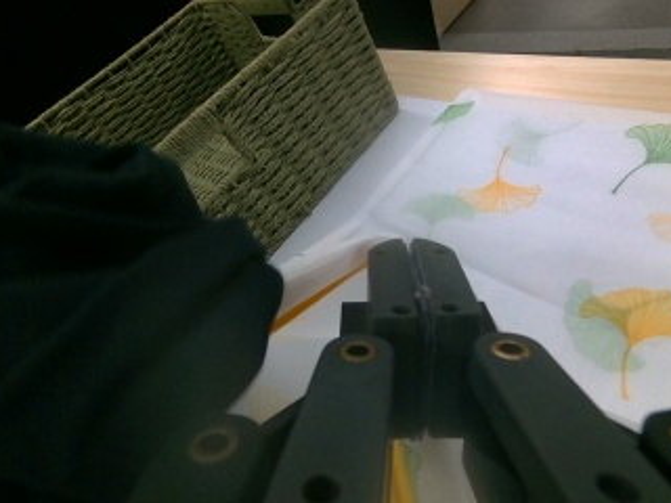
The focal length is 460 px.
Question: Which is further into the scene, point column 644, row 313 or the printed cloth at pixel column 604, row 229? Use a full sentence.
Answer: Comparing the printed cloth at pixel column 604, row 229 and point column 644, row 313, the more distant object is the printed cloth at pixel column 604, row 229.

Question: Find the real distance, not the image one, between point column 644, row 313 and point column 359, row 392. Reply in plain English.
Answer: Straight-line distance, point column 644, row 313 to point column 359, row 392: 215 millimeters.

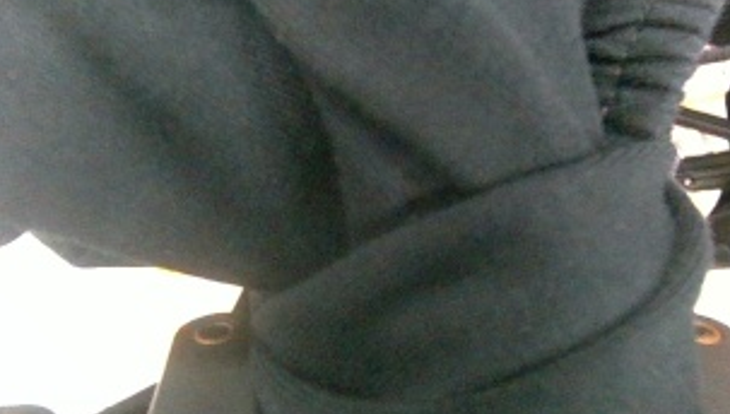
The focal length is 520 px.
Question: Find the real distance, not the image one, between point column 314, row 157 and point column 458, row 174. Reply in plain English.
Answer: Straight-line distance, point column 314, row 157 to point column 458, row 174: 19 millimeters.

